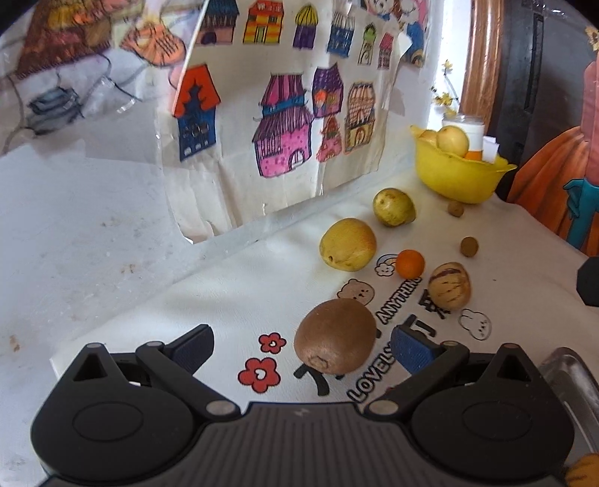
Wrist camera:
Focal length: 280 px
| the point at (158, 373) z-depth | 7 cm |
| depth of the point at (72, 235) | 16 cm |
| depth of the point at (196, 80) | 17 cm |
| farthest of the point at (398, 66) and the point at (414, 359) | the point at (398, 66) |
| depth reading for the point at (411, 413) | 6 cm |
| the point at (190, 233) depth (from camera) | 22 cm |
